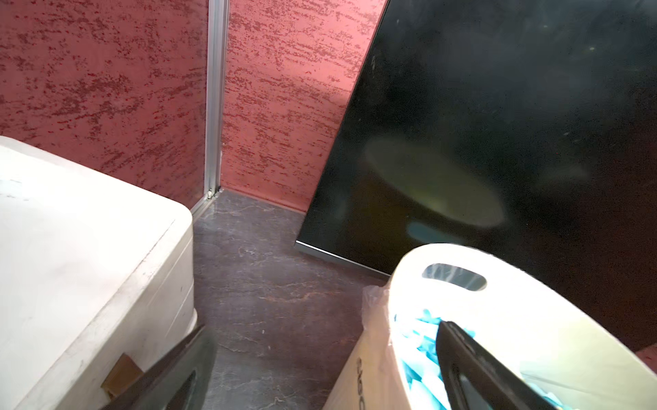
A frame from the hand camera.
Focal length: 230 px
**Question:** Exercise: find the lateral displacement from the fingertips to the bin at pixel [539, 335]. Measure in cm. Answer in JSON. Use signs: + is right.
**Answer:** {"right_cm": 24.8}

**Question:** Depth estimate for the bin at pixel [539, 335], please. Measure in cm. Answer in JSON.
**Answer:** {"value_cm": 26.7}

**Question:** How far is the bin at pixel [539, 335] from the tool's pointing line, up or down, in the wrist camera image? Measure in cm. Answer in JSON. Use signs: + is down.
**Answer:** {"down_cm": 16.1}

